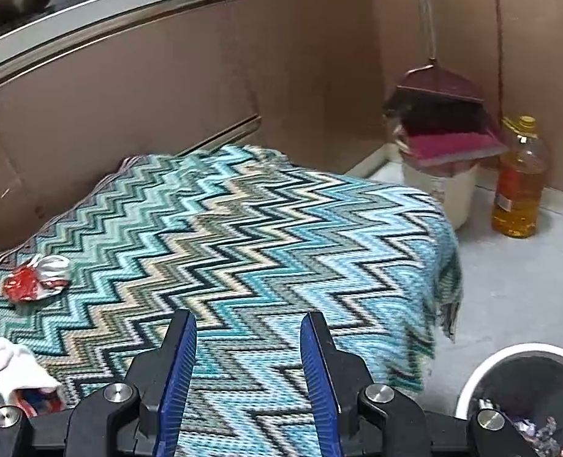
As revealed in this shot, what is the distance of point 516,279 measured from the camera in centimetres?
87.2

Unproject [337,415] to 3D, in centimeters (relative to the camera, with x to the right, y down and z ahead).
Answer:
(1.3, 4.1, 7.5)

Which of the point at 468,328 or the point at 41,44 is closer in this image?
the point at 41,44

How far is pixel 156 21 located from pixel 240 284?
1.930 ft

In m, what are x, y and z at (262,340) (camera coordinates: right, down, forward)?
(-0.015, 0.096, 0.316)

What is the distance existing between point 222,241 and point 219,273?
57mm

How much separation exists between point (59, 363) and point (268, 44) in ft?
2.757

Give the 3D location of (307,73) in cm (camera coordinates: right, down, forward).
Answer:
(7.8, -43.7, 100.3)

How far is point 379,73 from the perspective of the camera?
4.103 feet

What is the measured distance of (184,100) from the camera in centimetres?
76.6

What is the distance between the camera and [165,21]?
66.5 centimetres

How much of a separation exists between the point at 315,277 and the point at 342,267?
3.0 cm

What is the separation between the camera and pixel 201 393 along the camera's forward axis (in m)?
0.280

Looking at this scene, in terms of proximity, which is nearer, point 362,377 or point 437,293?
point 362,377

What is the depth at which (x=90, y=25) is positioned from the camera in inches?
22.08

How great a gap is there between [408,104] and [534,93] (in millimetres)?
431

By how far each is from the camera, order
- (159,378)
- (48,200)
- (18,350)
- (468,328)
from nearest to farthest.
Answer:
(159,378) → (18,350) → (48,200) → (468,328)

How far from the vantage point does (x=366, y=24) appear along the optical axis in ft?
3.663

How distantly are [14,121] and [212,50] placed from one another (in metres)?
0.453

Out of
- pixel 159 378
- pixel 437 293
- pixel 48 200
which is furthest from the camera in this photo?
pixel 48 200

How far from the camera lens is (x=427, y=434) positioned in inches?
2.60

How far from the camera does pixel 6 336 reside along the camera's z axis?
14.17 inches

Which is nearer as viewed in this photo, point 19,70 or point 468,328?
point 19,70
